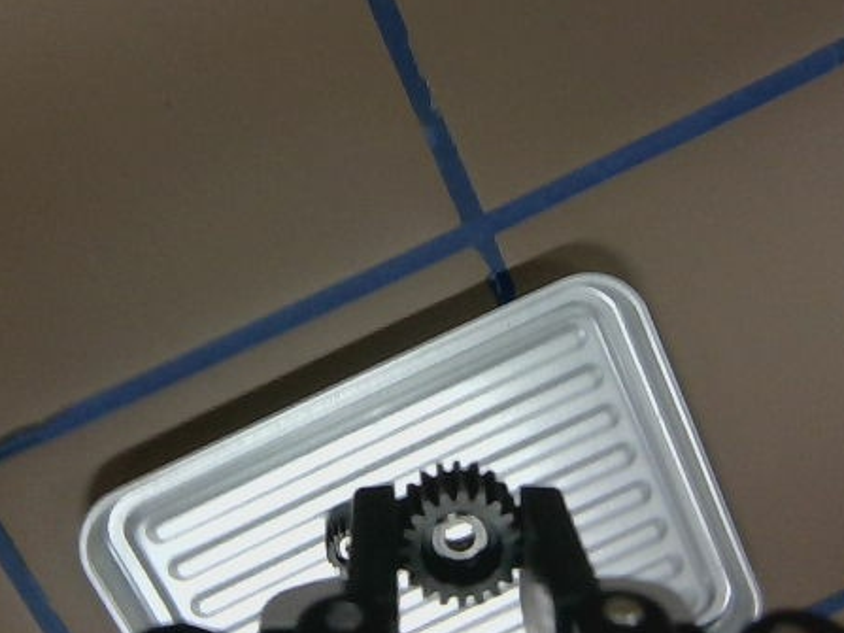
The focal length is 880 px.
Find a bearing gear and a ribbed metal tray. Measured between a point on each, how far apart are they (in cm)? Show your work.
Bearing gear: pixel (457, 514), depth ≈ 14.6 cm
Ribbed metal tray: pixel (550, 392), depth ≈ 37.7 cm
Offset across the image ≈ 6.1 cm
Depth offset = 37.7 − 14.6 = 23.1 cm
Straight-line distance = √(offset across the image² + depth offset²) = √(6.1² + 23.1²) = 23.9 cm
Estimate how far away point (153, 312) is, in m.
0.359
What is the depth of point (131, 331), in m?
0.360
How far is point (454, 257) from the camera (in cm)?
36.5
